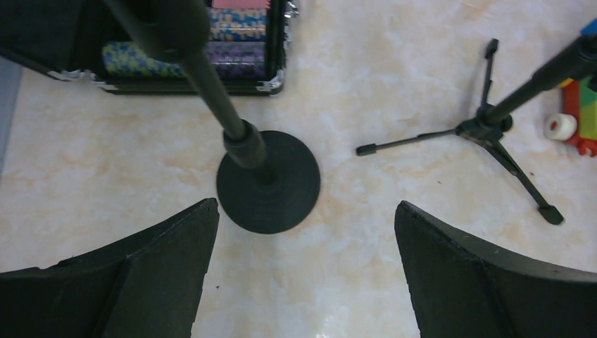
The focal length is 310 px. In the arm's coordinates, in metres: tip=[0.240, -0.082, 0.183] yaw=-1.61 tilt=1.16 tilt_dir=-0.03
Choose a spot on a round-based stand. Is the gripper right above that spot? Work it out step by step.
Round-based stand: pixel (268, 209)
Spot straight below the gripper: (307, 235)
Error right in the image ≈ -0.039 m
Error up in the image ≈ 0.024 m
Image right, in the arm's axes = (cos(yaw), sin(yaw)) = (cos(-1.61), sin(-1.61)) = (-0.039, -0.999)
Image up, in the arm's axes = (-sin(yaw), cos(yaw)) = (0.999, -0.039)
Move = error right × image right + error up × image up = -0.039 × (-0.039, -0.999) + 0.024 × (0.999, -0.039) = (0.025, 0.038) m
Goal = tip + move = (0.240, -0.082) + (0.025, 0.038) = (0.265, -0.044) m
Length of the move = √(0.025² + 0.038²) = 0.045 m
Lined up (within 0.02 m)? 0.045 ≥ 0.02, so no
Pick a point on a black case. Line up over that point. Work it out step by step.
Black case: pixel (56, 32)
Spot straight below the gripper: (307, 235)
Error right in the image ≈ -0.260 m
Error up in the image ≈ 0.200 m
Image right, in the arm's axes = (cos(yaw), sin(yaw)) = (cos(-1.61), sin(-1.61)) = (-0.039, -0.999)
Image up, in the arm's axes = (-sin(yaw), cos(yaw)) = (0.999, -0.039)
Move = error right × image right + error up × image up = -0.260 × (-0.039, -0.999) + 0.200 × (0.999, -0.039) = (0.210, 0.252) m
Goal = tip + move = (0.240, -0.082) + (0.210, 0.252) = (0.450, 0.170) m
Length of the move = √(0.210² + 0.252²) = 0.328 m
Lined up already (within 0.02 m)? 0.328 ≥ 0.02, so no
